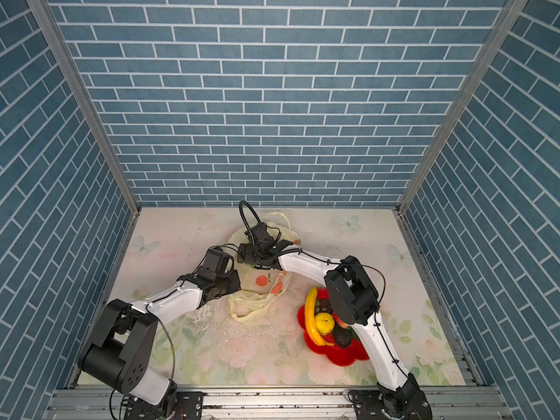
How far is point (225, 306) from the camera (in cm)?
94.3
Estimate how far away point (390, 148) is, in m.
1.04
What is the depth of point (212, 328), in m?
0.89
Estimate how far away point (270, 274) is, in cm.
100.6
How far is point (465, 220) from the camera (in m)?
0.90
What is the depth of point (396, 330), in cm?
89.6
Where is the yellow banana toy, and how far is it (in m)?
(310, 303), 0.872 m
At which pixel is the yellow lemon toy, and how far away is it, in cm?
(325, 322), 84.4 cm
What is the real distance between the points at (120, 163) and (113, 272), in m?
0.42
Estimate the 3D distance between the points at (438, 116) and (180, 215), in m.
1.04
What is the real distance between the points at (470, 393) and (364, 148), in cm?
83.5
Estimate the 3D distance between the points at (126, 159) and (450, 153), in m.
1.18
